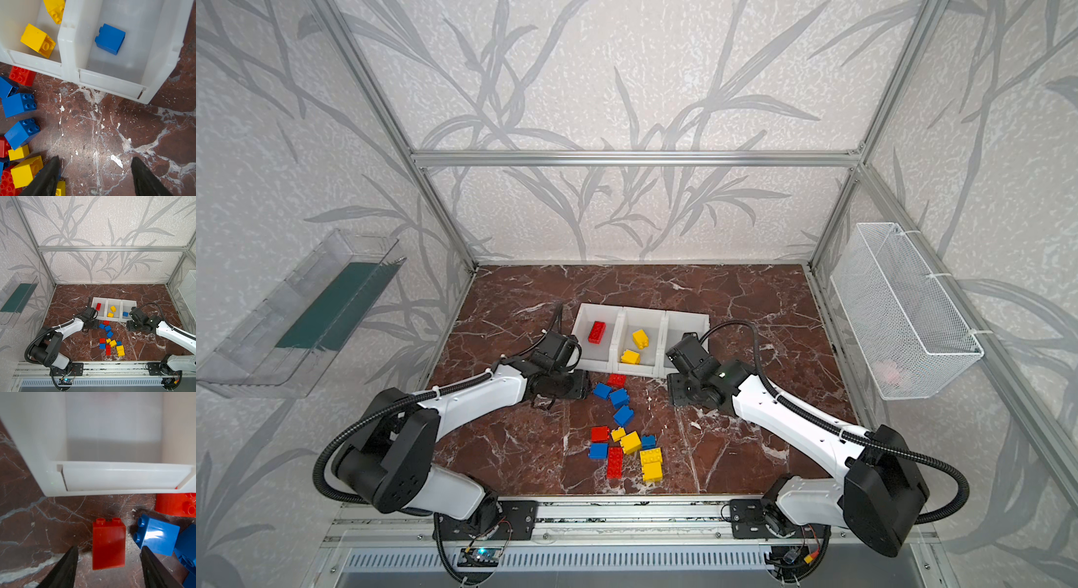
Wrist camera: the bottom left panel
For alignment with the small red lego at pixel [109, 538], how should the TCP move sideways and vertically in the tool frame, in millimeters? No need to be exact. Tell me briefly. The move is 1 mm right and 2 mm up.
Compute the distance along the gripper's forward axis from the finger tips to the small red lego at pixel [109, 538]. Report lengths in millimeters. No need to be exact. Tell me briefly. I'd say 13 mm.
